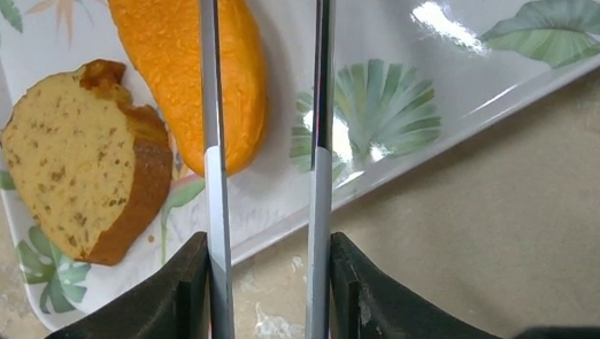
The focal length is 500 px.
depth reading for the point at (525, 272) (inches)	7.9
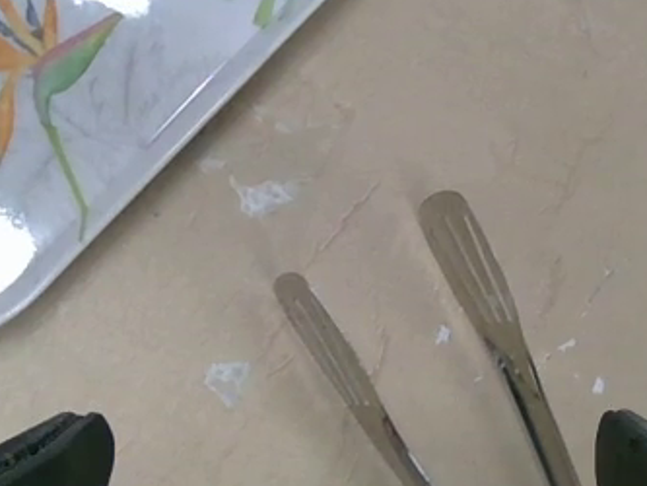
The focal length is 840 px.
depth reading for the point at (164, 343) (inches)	12.1
